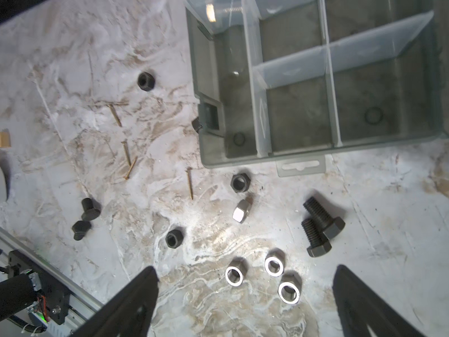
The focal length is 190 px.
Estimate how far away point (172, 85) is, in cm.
26.2
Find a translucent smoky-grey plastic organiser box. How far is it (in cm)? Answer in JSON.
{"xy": [316, 76], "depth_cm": 19.7}
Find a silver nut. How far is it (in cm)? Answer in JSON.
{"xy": [236, 271], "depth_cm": 24.4}
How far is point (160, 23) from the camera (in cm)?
26.4
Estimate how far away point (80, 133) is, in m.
0.33
